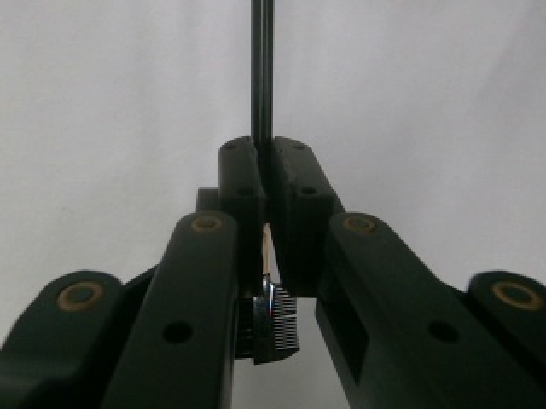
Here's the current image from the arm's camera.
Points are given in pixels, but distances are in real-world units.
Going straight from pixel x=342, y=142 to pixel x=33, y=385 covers 5 inches.
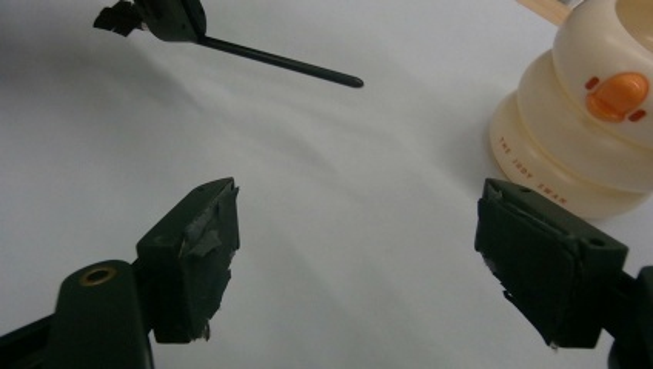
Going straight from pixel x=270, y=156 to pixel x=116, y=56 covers 6 inches.
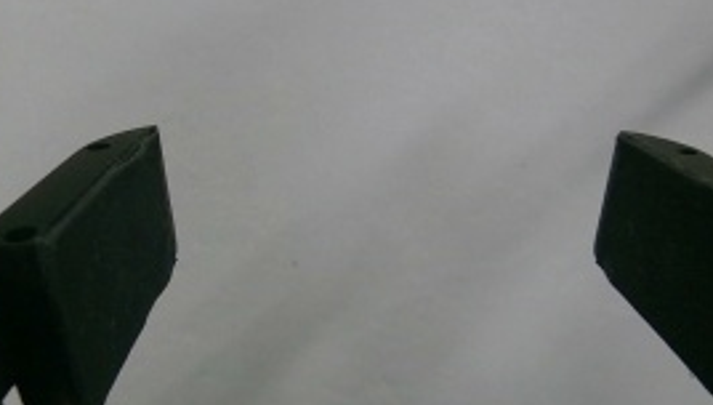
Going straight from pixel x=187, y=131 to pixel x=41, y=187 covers 4 inches.
